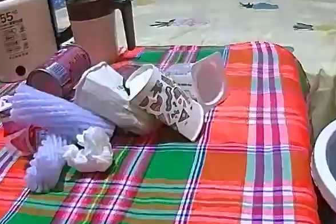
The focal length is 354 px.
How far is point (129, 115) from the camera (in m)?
0.360
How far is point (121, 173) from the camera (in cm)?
33.6
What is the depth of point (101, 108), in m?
0.362
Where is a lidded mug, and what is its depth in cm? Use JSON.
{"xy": [95, 20], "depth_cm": 55.8}
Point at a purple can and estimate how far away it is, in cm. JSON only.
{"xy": [58, 71], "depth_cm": 38.8}
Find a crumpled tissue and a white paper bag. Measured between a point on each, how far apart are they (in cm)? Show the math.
Crumpled tissue: at (90, 149), depth: about 32.4 cm
White paper bag: at (101, 91), depth: about 35.5 cm
Offset in the image plane: about 6.1 cm
Depth offset = 35.5 - 32.4 = 3.1 cm
Distance = sqrt(offset in the image plane^2 + depth offset^2) = sqrt(6.1^2 + 3.1^2) = 6.8 cm
